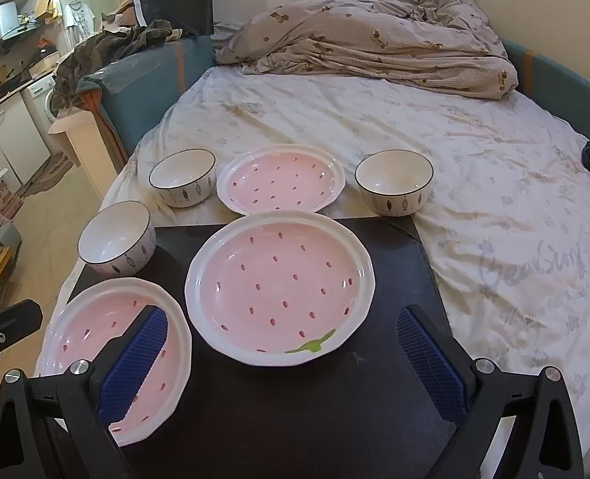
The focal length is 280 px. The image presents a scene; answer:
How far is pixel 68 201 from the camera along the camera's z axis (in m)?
1.301

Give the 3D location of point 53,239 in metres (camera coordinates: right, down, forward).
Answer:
(-1.278, 0.015, 1.078)

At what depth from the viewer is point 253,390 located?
0.762 ft

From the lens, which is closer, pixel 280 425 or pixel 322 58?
pixel 280 425

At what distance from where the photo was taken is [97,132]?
701 mm

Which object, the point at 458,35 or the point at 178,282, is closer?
the point at 178,282

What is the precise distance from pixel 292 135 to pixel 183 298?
39.0 cm

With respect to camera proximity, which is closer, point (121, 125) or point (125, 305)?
point (125, 305)

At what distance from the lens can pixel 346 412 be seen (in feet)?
0.697

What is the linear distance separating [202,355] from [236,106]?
0.620 m

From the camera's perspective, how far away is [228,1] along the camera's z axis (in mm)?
1121

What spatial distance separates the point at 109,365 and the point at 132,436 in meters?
0.184

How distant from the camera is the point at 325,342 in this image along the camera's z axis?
23.7cm

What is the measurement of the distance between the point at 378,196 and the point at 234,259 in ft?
0.646

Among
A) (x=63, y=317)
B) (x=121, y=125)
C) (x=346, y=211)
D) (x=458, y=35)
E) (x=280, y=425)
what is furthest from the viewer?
(x=458, y=35)

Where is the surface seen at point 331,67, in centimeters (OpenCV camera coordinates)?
(14.1, -62.3, 87.5)

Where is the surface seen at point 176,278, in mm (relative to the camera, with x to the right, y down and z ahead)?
(-148, 50, 326)

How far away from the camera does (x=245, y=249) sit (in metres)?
0.340

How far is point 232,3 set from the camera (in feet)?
3.717

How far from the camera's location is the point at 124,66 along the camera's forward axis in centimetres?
46.1

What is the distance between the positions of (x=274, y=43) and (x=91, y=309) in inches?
45.64

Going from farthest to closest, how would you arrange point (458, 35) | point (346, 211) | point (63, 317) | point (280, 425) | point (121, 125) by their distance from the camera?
point (458, 35), point (121, 125), point (346, 211), point (63, 317), point (280, 425)

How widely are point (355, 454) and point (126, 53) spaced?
935 millimetres
